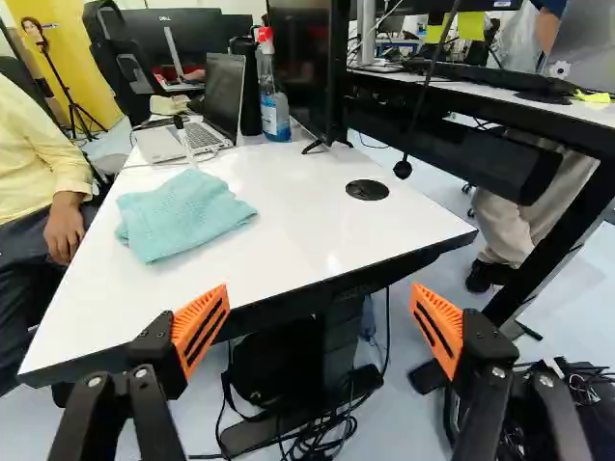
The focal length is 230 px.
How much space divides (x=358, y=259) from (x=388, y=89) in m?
0.519

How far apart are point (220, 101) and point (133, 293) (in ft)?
2.199

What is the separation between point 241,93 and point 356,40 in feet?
1.426

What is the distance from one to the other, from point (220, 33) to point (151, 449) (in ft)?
10.800

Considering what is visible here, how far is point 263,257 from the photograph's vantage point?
33.5cm

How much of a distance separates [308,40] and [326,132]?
0.683 ft

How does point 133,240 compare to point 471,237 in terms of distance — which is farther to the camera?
point 471,237

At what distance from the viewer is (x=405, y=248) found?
13.46 inches

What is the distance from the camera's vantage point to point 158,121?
2.950 feet

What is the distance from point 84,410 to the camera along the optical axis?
0.089 m

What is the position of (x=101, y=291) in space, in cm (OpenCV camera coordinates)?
(-25.5, 7.6, 28.9)

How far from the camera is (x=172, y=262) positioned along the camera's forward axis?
327 millimetres

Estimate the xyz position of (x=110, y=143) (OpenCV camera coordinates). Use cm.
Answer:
(-265.4, -117.5, 321.0)

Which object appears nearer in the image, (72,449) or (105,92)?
(72,449)

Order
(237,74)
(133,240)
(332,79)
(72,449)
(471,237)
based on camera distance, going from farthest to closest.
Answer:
(237,74)
(332,79)
(471,237)
(133,240)
(72,449)

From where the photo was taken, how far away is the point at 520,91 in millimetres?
442

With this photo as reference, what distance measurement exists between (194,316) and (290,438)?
88.1 cm

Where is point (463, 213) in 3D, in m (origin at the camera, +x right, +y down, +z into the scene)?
(1.166, -0.125, 1.684)

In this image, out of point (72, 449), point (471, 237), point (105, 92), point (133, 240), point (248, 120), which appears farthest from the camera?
point (105, 92)

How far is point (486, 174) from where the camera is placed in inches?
18.53

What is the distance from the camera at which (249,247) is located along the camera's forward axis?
13.85 inches

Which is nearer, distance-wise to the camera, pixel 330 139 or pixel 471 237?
pixel 471 237

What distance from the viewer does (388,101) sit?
63.4 centimetres
